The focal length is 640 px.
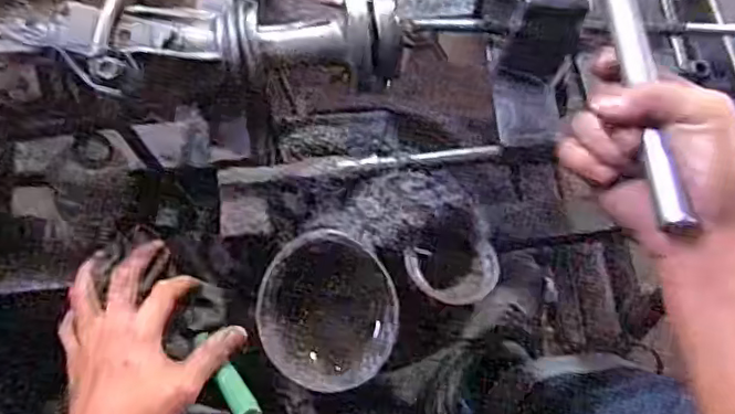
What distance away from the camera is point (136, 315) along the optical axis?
51.2cm

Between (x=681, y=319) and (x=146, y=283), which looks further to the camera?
(x=146, y=283)

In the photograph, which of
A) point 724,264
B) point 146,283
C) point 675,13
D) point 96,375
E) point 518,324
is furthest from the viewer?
point 518,324

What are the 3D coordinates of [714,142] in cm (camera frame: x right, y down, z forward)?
(17.3, -3.2, 31.6)

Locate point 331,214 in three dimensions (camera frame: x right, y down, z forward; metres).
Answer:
(-0.031, 0.007, 0.549)

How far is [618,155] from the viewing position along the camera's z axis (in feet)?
1.15

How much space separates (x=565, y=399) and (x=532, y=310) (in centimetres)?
15.1

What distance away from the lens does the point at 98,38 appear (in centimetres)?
49.3

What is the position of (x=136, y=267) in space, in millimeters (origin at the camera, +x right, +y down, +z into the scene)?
(-193, 51, 537)

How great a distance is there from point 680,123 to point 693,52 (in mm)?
387

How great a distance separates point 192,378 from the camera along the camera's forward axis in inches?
19.37

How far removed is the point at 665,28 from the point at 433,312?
50.2 centimetres

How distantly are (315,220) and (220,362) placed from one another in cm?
13.9

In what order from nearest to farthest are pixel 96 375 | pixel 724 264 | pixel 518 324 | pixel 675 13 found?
1. pixel 724 264
2. pixel 96 375
3. pixel 675 13
4. pixel 518 324

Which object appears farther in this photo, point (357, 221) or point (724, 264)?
point (357, 221)

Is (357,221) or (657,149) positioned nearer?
(657,149)

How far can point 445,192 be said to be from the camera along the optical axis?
559mm

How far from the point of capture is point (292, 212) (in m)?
0.55

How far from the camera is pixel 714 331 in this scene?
0.34m

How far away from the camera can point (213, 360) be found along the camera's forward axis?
506 millimetres

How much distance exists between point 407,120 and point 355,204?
0.19 metres

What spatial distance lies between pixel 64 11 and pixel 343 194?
0.861ft

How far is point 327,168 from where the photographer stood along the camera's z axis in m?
0.55
